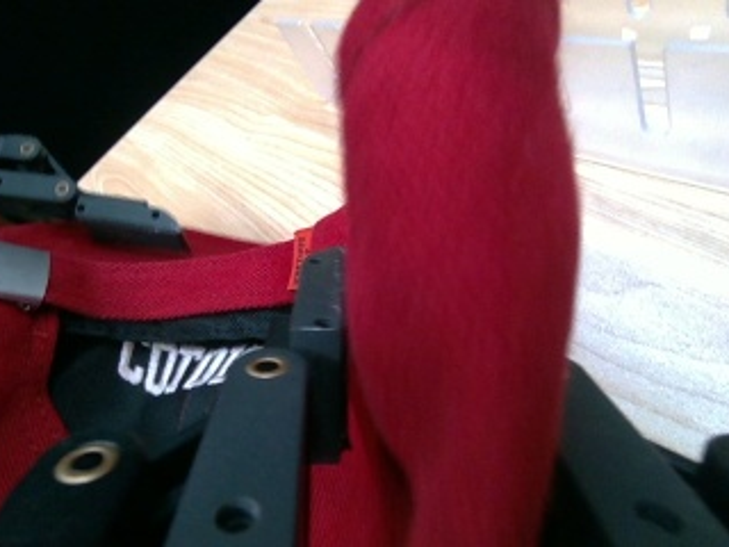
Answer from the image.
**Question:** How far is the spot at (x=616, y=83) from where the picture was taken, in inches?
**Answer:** About 7.4 inches

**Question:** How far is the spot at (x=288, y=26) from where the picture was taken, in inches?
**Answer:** About 12.1 inches

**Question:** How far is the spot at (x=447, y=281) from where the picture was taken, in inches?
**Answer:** About 2.4 inches

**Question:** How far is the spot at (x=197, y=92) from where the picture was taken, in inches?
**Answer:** About 18.2 inches

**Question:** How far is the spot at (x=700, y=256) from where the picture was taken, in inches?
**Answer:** About 7.5 inches

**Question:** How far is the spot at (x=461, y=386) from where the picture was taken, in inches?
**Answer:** About 2.4 inches

